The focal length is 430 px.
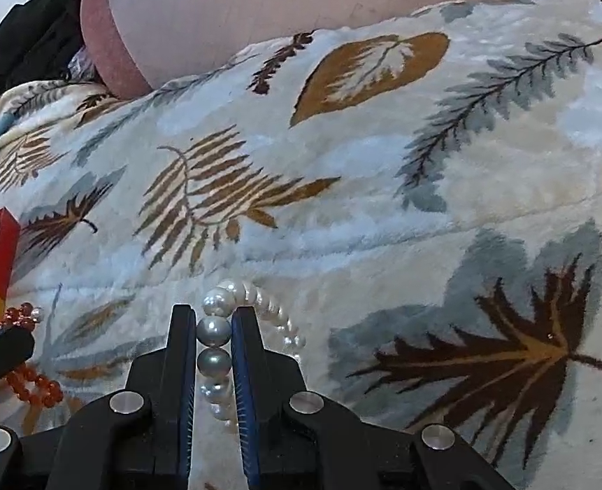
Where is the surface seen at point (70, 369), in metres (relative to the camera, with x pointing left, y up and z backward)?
(0.145, -0.084, -0.242)

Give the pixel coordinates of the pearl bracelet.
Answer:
(215, 340)

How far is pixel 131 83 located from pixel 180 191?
33.1 cm

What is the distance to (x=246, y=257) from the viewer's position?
0.825 feet

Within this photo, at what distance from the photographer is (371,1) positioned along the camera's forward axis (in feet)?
1.431

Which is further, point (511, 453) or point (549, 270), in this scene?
point (549, 270)

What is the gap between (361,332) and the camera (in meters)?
0.204

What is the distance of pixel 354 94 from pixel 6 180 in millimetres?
473

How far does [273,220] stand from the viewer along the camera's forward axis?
0.263 metres

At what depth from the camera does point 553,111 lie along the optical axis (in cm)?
24.0

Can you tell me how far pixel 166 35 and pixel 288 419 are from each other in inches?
21.65

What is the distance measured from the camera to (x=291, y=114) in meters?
0.340

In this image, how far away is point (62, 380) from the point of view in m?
0.237

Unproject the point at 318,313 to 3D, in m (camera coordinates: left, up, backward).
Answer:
(-0.010, -0.035, -0.219)

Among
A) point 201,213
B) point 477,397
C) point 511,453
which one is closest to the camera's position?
point 511,453

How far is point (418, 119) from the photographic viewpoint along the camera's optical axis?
0.287 metres

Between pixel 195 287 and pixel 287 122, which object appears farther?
pixel 287 122

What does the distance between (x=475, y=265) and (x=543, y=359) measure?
0.199ft
